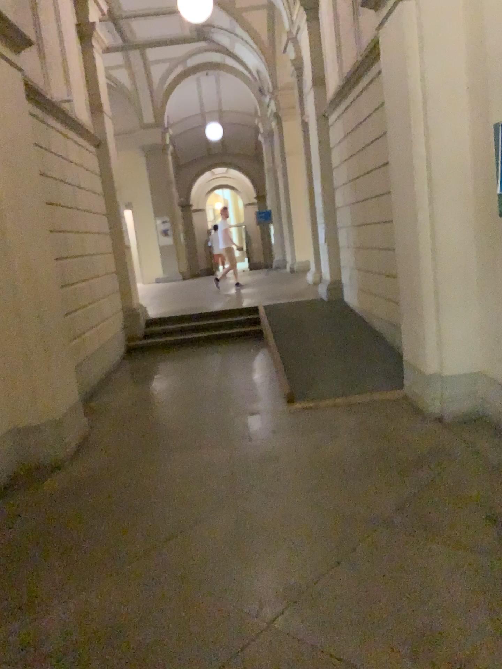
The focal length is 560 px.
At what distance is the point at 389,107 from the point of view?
13.3 feet

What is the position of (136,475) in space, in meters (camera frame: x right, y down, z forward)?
(-0.76, 0.94, 3.69)

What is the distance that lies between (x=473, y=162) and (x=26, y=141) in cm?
306

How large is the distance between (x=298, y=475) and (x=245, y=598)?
3.84ft

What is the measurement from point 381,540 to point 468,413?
5.85 ft

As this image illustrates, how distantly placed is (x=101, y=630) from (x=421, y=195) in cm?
320

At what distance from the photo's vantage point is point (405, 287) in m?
4.15

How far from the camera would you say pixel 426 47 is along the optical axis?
12.0 ft

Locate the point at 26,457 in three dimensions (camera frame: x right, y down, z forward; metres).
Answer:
(-1.59, 0.88, 3.96)

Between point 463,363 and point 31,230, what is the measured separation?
3200 millimetres

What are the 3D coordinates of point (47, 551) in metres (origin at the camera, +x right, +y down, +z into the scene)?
(-1.05, 1.12, 2.87)

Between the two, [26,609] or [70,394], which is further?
[70,394]

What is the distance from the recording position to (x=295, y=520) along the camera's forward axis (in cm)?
288

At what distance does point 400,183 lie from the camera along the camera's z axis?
3.94m

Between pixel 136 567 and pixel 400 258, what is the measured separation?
2758 millimetres

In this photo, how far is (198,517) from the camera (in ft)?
9.91

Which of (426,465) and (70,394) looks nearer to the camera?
(426,465)

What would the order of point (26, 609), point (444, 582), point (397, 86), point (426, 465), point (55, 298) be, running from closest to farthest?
point (444, 582) → point (26, 609) → point (426, 465) → point (397, 86) → point (55, 298)

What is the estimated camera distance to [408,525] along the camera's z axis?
2.69 meters

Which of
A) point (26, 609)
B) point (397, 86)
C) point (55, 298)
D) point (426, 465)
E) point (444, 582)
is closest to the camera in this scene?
point (444, 582)

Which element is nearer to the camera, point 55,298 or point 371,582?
point 371,582

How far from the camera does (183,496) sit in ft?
10.8

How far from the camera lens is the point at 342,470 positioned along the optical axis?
3404mm
